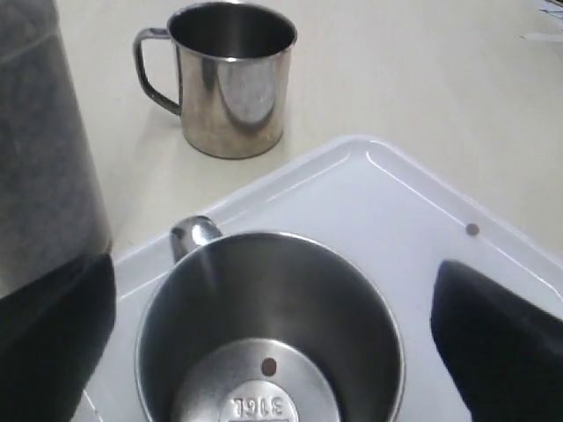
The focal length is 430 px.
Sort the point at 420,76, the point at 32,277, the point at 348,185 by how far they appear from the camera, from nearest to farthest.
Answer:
the point at 32,277 < the point at 348,185 < the point at 420,76

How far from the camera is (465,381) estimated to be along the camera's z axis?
0.10m

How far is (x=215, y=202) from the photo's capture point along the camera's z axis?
0.27m

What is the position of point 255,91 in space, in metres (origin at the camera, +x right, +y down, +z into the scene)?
(-0.016, -0.064, 0.277)

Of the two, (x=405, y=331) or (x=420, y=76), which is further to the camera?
(x=420, y=76)

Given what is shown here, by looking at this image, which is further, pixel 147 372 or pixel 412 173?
pixel 412 173

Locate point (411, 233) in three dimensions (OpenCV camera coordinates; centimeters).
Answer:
(8.2, 2.6, 27.2)

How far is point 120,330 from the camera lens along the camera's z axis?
218 millimetres

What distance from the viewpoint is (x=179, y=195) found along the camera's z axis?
0.925 ft

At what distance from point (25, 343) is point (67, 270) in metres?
0.02

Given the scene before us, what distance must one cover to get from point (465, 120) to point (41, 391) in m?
0.35

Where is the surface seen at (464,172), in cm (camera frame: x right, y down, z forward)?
(13.3, -1.3, 31.3)

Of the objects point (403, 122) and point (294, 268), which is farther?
point (403, 122)

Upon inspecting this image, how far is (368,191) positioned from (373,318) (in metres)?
0.15

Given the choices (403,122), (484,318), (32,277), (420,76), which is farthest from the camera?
(420,76)

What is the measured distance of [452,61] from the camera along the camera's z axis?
0.43 meters

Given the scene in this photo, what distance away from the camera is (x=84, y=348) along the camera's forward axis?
10.0 centimetres

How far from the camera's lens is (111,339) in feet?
0.70

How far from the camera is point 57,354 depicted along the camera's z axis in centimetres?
8.9

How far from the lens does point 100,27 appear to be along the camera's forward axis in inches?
17.13

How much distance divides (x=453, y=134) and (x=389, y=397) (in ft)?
0.84
